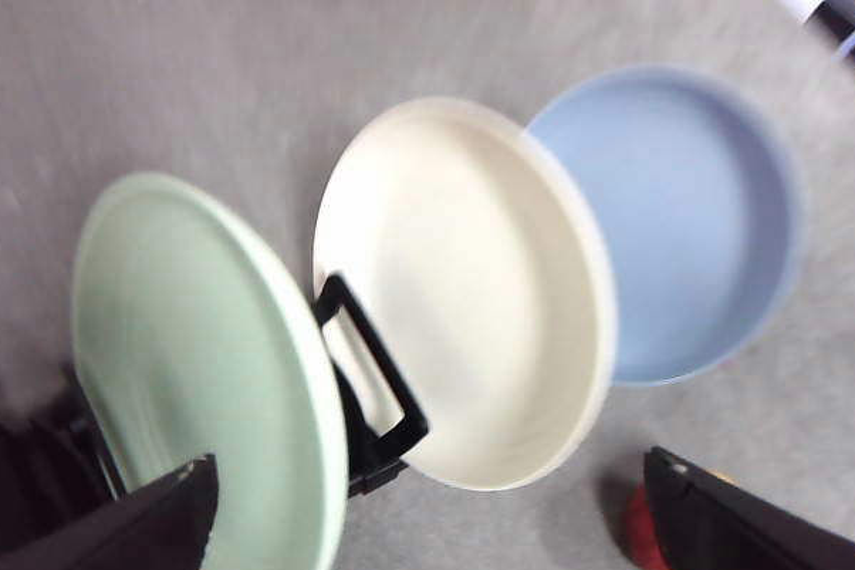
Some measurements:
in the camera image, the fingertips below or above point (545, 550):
above
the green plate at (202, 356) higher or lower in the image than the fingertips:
higher
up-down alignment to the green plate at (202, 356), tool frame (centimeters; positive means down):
4
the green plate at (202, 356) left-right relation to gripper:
left
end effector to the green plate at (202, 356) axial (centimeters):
16
